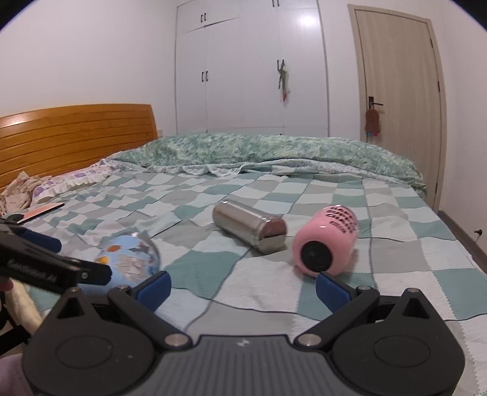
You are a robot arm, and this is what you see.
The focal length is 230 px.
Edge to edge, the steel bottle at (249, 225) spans 60mm.
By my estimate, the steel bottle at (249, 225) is 368mm from the camera.
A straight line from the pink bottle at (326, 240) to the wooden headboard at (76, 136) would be 1795mm long.
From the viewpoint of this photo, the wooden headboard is 1256mm away.
